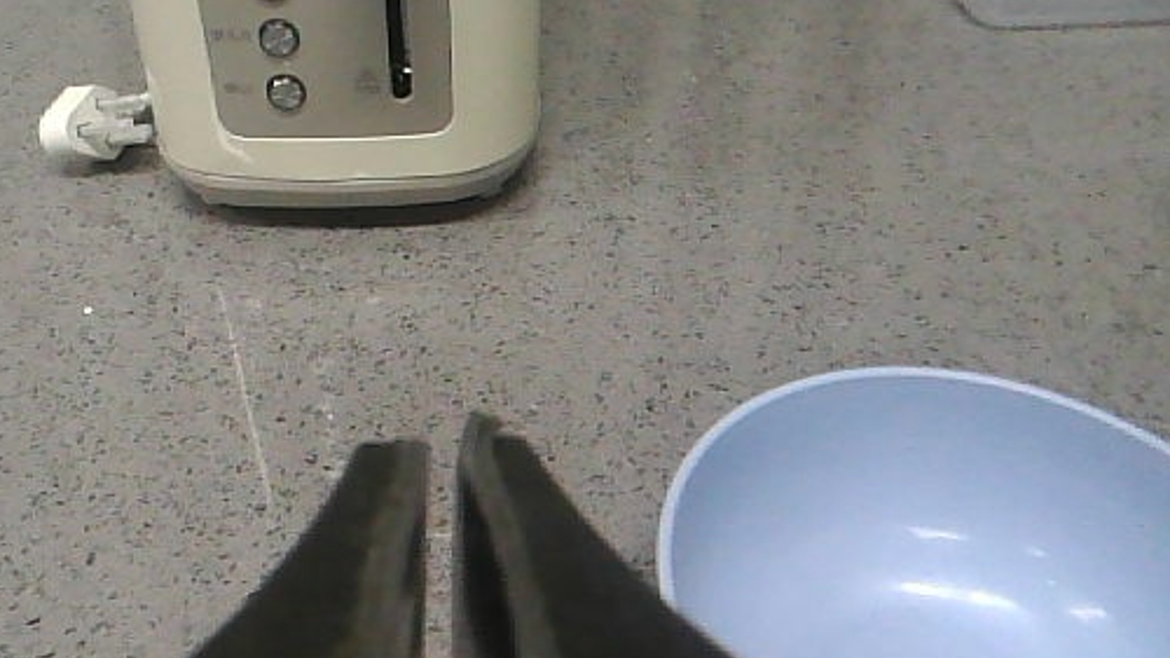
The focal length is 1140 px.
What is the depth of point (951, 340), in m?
0.376
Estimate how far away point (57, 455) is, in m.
0.350
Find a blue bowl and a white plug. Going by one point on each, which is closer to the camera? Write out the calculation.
Blue bowl: at (939, 551), depth ≈ 29.5 cm
White plug: at (87, 122), depth ≈ 46.3 cm
Comparison: 29.5 < 46.3
Answer: blue bowl
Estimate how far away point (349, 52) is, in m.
0.386
